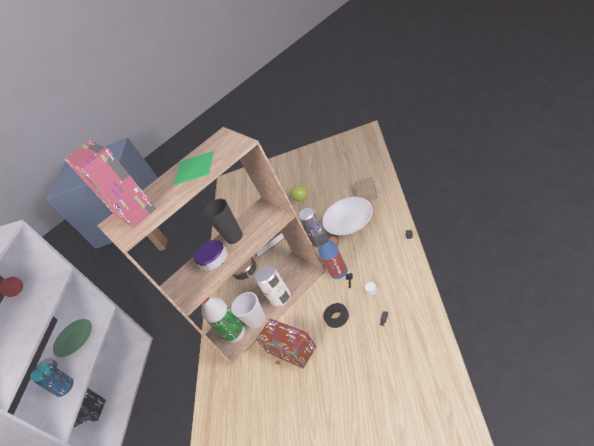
### Hey, which is nearer the camera, the cup @ [245, 306] or the surface at [239, 412]?
the surface at [239, 412]

### Which object has the greater depth, the bottle @ [222, 319] or the bowl @ [347, 216]?
the bowl

### What's the straight distance from the cup @ [245, 306] over to the surface at [470, 261]?
1.08 meters

### What's the camera's distance to the tile @ [193, 167]?
1.13 meters

### Answer this for the image: the surface at [238, 324] closer to the camera than the surface at [470, 261]? Return a boolean.
true

